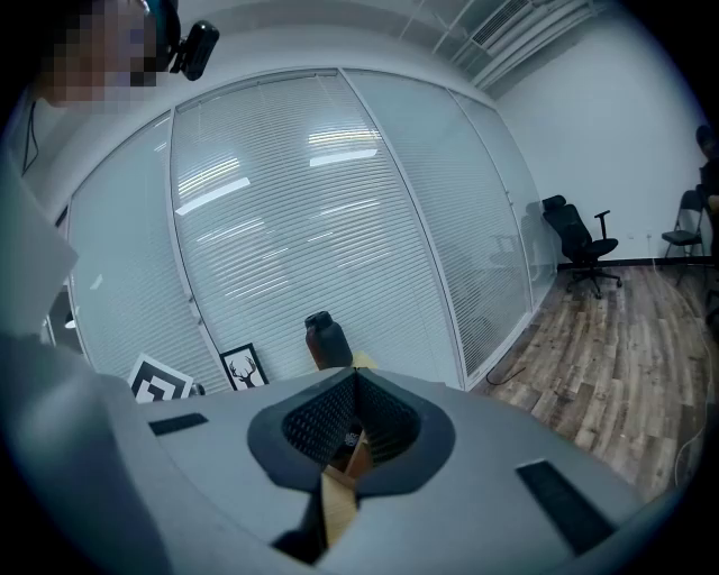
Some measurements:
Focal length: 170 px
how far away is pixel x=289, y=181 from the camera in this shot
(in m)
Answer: 0.632 m
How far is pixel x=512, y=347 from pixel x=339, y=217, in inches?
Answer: 60.7 in
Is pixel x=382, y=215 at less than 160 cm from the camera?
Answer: Yes
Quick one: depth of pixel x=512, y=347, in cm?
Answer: 102.4 cm
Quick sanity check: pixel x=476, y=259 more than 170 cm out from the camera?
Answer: No
